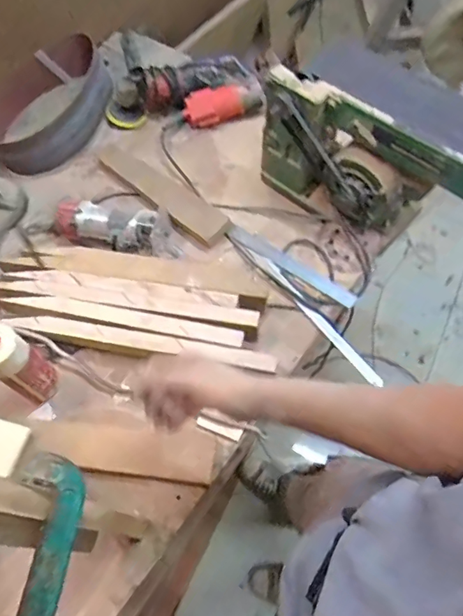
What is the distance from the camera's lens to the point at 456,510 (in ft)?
1.015

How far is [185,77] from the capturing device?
99.3 cm

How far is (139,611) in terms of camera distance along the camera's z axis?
117.9 cm

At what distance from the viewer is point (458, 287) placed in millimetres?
1608

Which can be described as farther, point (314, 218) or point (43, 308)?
point (314, 218)

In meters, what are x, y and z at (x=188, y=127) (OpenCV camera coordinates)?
(-0.094, -0.396, 1.012)

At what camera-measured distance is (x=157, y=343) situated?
2.512 feet

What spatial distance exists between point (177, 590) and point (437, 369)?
3.304 ft

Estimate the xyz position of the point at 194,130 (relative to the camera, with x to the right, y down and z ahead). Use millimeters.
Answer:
(-80, -389, 1012)

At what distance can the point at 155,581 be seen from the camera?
1201 millimetres

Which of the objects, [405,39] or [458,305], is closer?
[405,39]

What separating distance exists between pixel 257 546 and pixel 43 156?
115.1 centimetres

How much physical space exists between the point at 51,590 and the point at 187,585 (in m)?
0.910

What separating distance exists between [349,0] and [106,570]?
172.0cm

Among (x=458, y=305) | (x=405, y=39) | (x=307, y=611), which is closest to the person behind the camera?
(x=307, y=611)

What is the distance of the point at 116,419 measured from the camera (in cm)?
79.4

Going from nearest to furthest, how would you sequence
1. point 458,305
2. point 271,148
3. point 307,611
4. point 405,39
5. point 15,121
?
point 307,611, point 271,148, point 15,121, point 405,39, point 458,305

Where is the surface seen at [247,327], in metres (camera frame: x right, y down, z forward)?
(0.026, 0.031, 0.761)

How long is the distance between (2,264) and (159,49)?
1.971ft

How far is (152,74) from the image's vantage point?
982mm

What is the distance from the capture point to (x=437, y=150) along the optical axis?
64.6 cm

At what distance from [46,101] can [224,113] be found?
429 millimetres

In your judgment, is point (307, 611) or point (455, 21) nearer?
point (307, 611)
